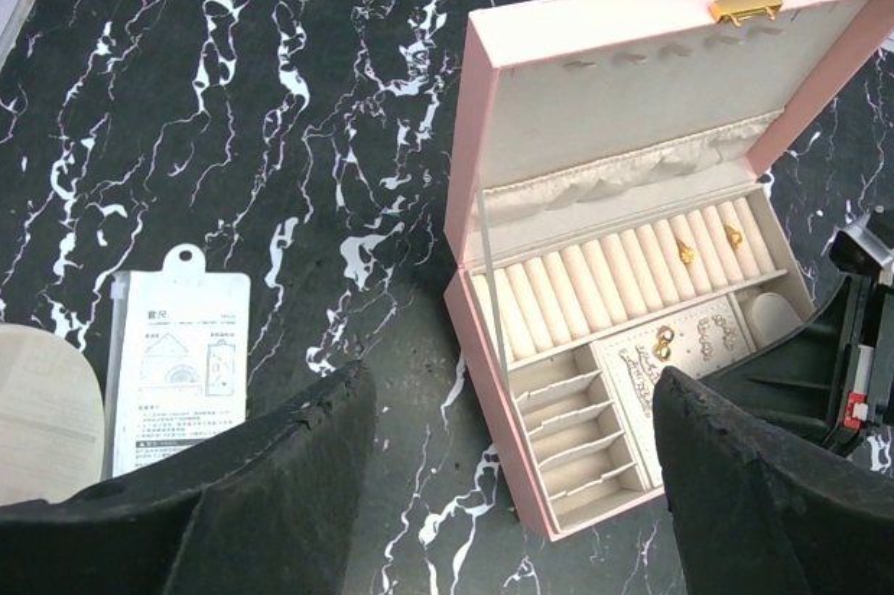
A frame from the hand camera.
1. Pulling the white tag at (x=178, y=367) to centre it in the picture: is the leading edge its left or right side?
Right.
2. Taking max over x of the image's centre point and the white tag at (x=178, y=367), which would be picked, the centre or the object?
The centre.
